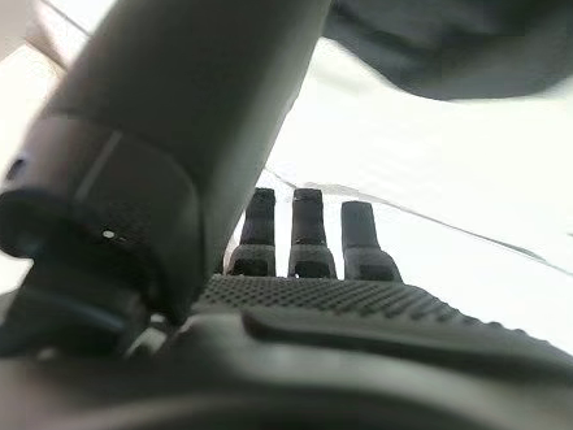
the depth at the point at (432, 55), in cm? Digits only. 35.0
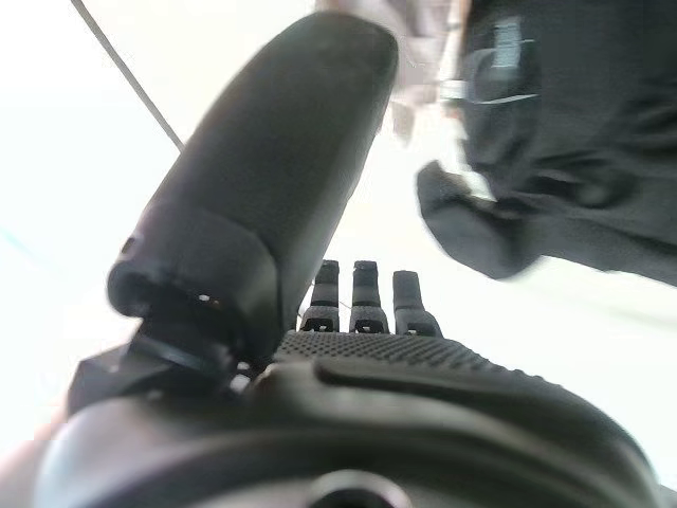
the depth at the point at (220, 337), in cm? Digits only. 5.4
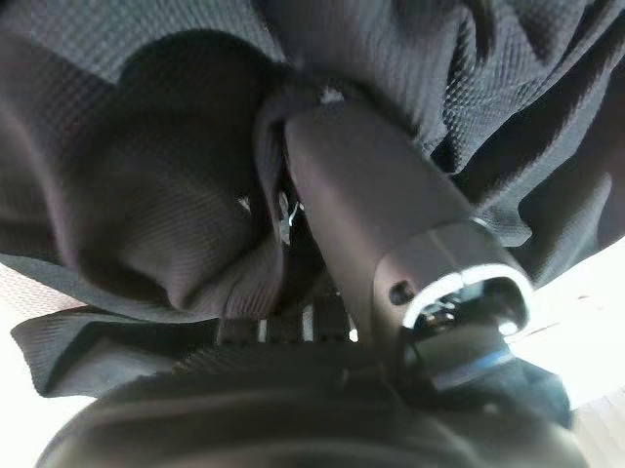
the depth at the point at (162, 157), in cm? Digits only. 9.1
